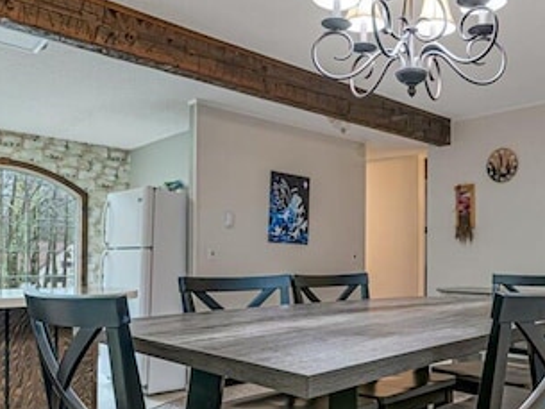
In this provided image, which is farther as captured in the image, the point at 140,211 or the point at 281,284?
the point at 140,211

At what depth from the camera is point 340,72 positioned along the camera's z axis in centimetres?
392

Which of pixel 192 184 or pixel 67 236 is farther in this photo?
pixel 67 236

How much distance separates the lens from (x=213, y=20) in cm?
322

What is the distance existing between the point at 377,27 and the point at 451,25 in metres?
0.30

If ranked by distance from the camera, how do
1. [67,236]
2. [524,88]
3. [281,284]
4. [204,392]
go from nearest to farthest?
1. [204,392]
2. [281,284]
3. [524,88]
4. [67,236]

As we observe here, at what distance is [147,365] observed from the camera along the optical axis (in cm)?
438

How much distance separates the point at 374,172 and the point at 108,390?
3.84 metres

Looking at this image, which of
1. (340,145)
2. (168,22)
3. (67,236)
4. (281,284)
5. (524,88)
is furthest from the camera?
(67,236)

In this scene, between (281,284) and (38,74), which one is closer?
(281,284)

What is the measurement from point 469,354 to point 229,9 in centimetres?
242

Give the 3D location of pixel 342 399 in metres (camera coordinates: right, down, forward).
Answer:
(0.15, 0.41, 1.08)

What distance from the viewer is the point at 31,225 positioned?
641 cm

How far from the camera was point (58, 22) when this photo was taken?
2.95 meters

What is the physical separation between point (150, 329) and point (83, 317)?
53 cm

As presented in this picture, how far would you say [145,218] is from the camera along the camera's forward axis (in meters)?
4.50

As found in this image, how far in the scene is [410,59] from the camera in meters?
2.09

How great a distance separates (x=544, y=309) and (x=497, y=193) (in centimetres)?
394

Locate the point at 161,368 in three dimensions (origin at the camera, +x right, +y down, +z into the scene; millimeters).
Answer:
(-863, 1340, 4452)

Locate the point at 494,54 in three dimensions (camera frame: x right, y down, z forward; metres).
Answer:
(1.43, -0.97, 3.36)

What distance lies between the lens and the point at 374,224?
6624mm

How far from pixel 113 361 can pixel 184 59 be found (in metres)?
2.63

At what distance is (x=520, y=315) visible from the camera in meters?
0.92
